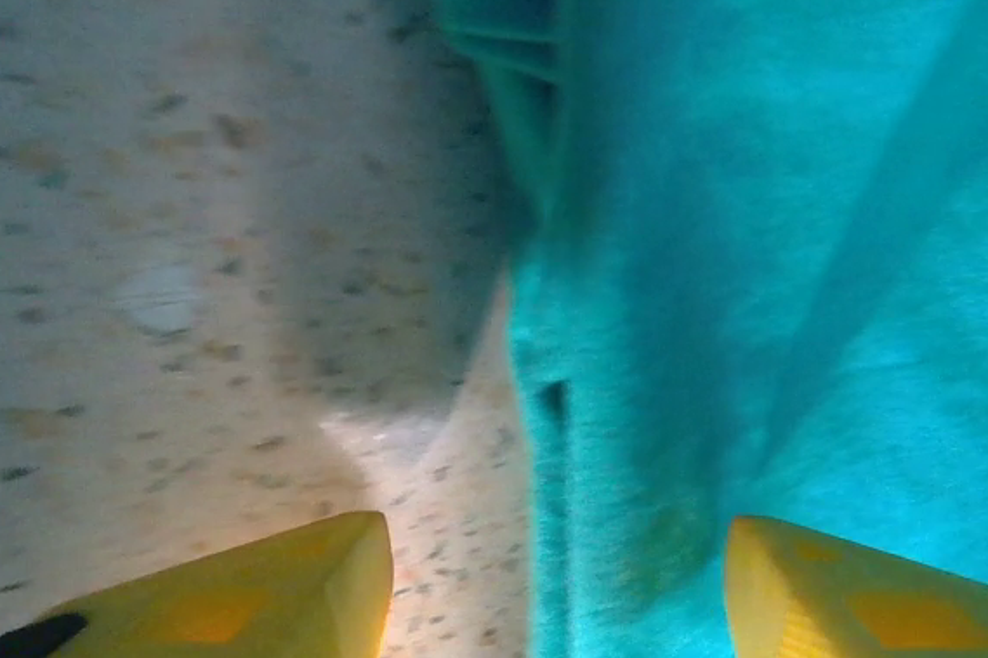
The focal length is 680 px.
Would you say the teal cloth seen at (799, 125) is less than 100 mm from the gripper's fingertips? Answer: yes
